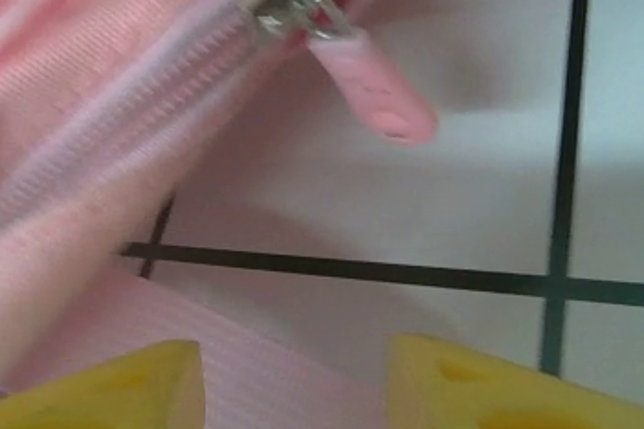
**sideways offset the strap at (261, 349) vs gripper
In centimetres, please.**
left: 0.6 centimeters

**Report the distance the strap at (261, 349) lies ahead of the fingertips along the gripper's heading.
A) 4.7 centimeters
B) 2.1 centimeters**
A

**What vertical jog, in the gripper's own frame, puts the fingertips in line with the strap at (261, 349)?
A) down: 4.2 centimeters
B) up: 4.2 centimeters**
A

